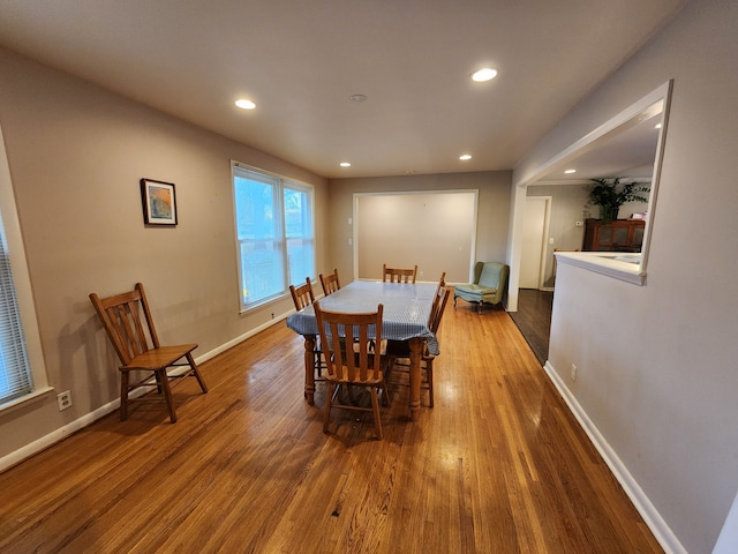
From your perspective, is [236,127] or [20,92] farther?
[236,127]

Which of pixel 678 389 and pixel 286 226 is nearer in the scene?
pixel 678 389

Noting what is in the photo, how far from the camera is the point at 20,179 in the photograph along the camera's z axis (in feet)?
5.62

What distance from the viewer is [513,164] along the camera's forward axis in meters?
4.63

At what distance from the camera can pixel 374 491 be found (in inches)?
62.5

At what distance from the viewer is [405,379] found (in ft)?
9.18

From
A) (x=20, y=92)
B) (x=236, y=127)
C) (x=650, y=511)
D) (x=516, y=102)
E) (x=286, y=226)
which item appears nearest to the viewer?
(x=650, y=511)

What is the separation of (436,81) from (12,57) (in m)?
2.44

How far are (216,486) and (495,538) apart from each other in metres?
1.42

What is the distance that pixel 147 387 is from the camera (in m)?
2.53

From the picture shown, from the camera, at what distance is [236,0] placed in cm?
128

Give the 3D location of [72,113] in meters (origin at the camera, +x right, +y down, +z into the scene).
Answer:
(-1.92, -1.05, 1.93)

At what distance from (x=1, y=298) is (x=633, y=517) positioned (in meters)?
3.50

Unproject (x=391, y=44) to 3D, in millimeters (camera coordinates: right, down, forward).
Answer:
(119, -1234, 1590)

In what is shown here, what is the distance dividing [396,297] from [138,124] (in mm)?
2542

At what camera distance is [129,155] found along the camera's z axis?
2.30 m

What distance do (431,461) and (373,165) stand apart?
13.3 ft

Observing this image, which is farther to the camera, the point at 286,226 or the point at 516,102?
the point at 286,226

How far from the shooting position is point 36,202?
179 centimetres

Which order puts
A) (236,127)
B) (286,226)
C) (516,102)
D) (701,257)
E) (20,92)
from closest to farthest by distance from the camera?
(701,257) < (20,92) < (516,102) < (236,127) < (286,226)

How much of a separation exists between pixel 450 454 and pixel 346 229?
471cm

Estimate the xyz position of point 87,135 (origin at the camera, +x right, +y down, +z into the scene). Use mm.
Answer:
(-1902, -953, 2020)

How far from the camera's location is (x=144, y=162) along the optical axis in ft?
7.96
